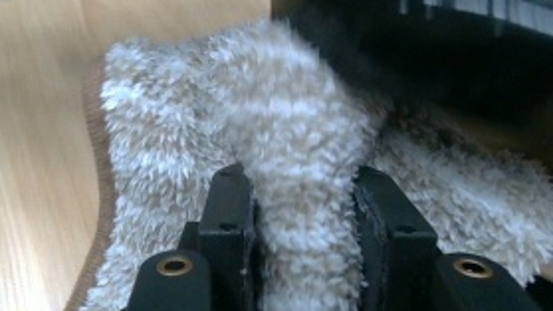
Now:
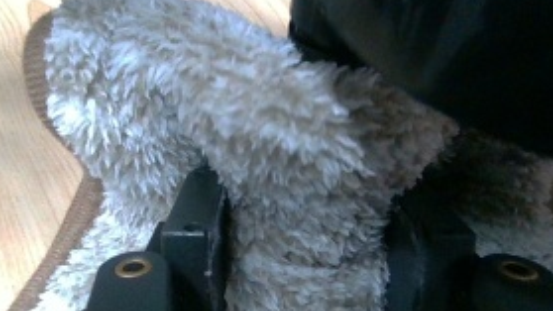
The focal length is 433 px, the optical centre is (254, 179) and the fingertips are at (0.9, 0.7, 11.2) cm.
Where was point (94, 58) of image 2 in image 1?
[143, 63]
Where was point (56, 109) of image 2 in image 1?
[109, 90]
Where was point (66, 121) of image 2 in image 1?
[115, 98]
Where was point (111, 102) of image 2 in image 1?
[155, 87]
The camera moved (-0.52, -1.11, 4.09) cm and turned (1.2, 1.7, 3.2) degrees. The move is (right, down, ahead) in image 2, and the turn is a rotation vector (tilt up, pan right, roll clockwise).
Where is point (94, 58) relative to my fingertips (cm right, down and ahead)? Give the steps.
Same point in image 1: (143, 63)
Lens distortion: small
Corrected for the turn = (143, 63) rotated by (-1.2, -1.7, -3.2) degrees = (124, 78)
Disparity in x = 124 - 94 = 30 px
Pixels from centre = 124 - 254 = -130 px
Depth = (focal length · move right - pixels from centre · move ahead) / disparity = (433 · (-0.52) - (-130) · 4.09) / 30 = (-225.16 - (-531.7)) / 30 = 306.54 / 30 = 10.2 cm
Right of the camera = (x - centre x) · depth / focal length = (94 - 254) · 10.2 / 433 = -3.8 cm
Down from the camera = (y - centre y) · depth / focal length = (58 - 179) · 10.2 / 433 = -2.9 cm
From the fingertips = (right, down, depth) - fingertips = (-3.8, -2.9, 10.2) - (0.9, 0.7, 11.2) = (-4.7, -3.6, -1.0) cm
Is that point where the fingertips would close? no
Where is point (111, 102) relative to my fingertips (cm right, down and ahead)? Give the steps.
Same point in image 1: (155, 87)
Lens distortion: small
Corrected for the turn = (155, 87) rotated by (-1.2, -1.7, -3.2) degrees = (137, 102)
Disparity in x = 137 - 111 = 26 px
Pixels from centre = 137 - 254 = -117 px
Depth = (focal length · move right - pixels from centre · move ahead) / disparity = (433 · (-0.52) - (-117) · 4.09) / 26 = (-225.16 - (-478.53)) / 26 = 253.37 / 26 = 9.7 cm
Right of the camera = (x - centre x) · depth / focal length = (111 - 254) · 9.7 / 433 = -3.2 cm
Down from the camera = (y - centre y) · depth / focal length = (102 - 179) · 9.7 / 433 = -1.7 cm
From the fingertips = (right, down, depth) - fingertips = (-3.2, -1.7, 9.7) - (0.9, 0.7, 11.2) = (-4.1, -2.4, -1.5) cm
Is that point where the fingertips would close? no
